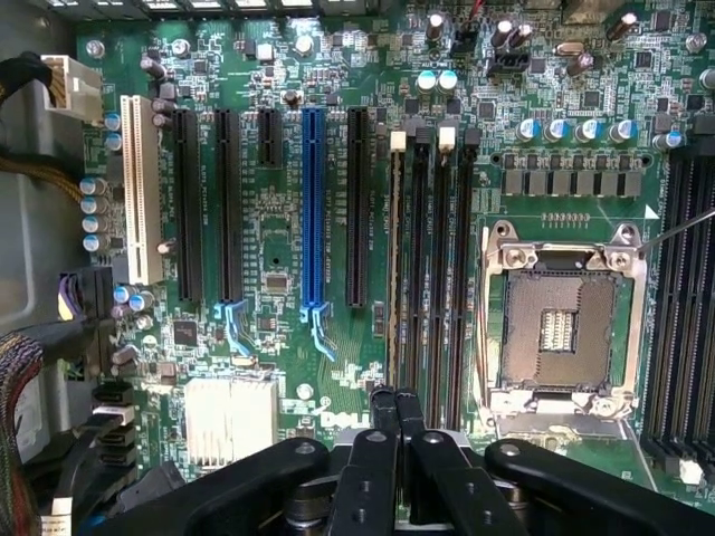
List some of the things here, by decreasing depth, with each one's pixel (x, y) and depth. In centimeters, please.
- black power connector: [93, 285]; 20.6 cm
- green computer motherboard: [359, 175]; 19.7 cm
- white power connector: [82, 99]; 19.4 cm
- multicolored cable bundle: [69, 306]; 18.3 cm
- multicolored cable bundle: [20, 61]; 15.6 cm

